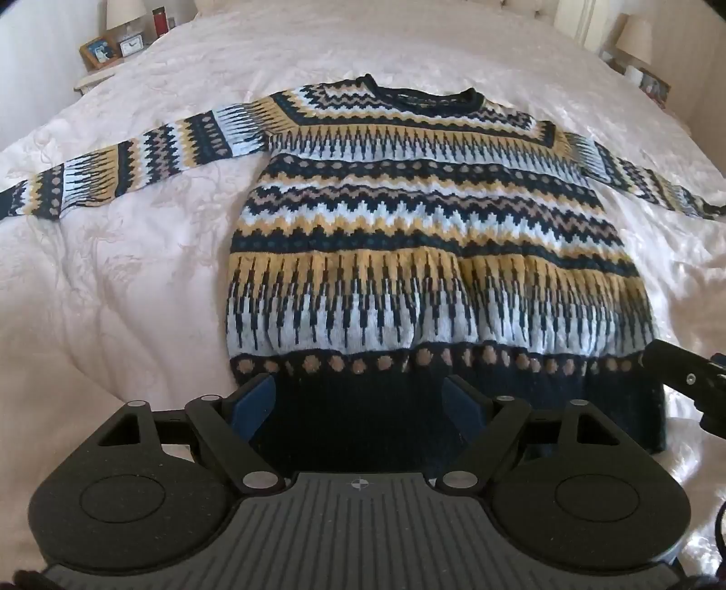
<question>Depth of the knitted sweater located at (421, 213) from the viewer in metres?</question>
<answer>0.273 metres</answer>
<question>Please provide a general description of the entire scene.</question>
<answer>A patterned knitted sweater is laid out on a pale bed with its sleeves spread to either side. Bedside lamps and framed pictures are visible in the background near the head of the bed. A dark gripper extends into view from the bottom of the image.</answer>
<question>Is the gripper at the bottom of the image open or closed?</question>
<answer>The gripper is open.</answer>
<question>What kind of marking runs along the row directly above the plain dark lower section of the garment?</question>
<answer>A row of brownish dots</answer>
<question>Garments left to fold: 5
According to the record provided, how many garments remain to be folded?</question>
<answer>According to the record, 5 garments remain to be folded.</answer>
